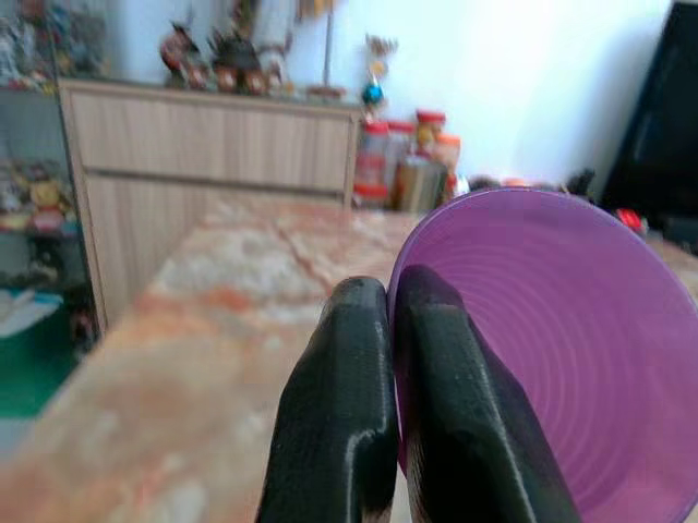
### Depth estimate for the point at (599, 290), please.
0.125m

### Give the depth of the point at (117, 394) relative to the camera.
0.331m

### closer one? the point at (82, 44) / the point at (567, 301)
the point at (567, 301)

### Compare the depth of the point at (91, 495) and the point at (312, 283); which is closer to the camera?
the point at (91, 495)

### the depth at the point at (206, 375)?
0.362m

